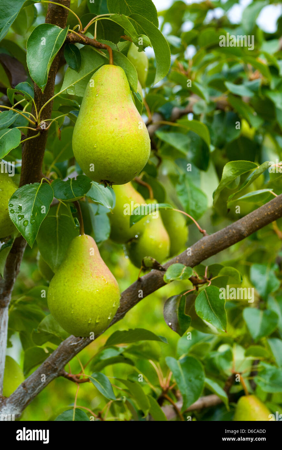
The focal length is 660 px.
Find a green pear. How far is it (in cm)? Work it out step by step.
Location: (110, 130)
Opposite edges: (106, 64), (114, 184)
Size in the image = √((114 - 106)² + (184 - 64)²) = 120 px
True size ≈ 9.8 cm
Distance from the camera = focal length × true size / size in the image = 660 × 9.8 / 120 = 53.9 cm
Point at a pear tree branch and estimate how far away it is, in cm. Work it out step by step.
Location: (88, 42)
Opposite edges: (68, 33), (112, 53)
Size in the image = √((112 - 68)² + (53 - 33)²) = 48 px
True size ≈ 4.1 cm
Distance from the camera = focal length × true size / size in the image = 660 × 4.1 / 48 = 56.4 cm
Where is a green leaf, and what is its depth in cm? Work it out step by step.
Location: (156, 45)
Opposite edges: (137, 14), (166, 73)
Size in the image = √((166 - 137)² + (73 - 14)²) = 66 px
True size ≈ 5.7 cm
Distance from the camera = focal length × true size / size in the image = 660 × 5.7 / 66 = 57.0 cm
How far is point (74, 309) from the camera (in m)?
0.58
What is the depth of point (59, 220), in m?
0.64
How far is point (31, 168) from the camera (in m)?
0.60
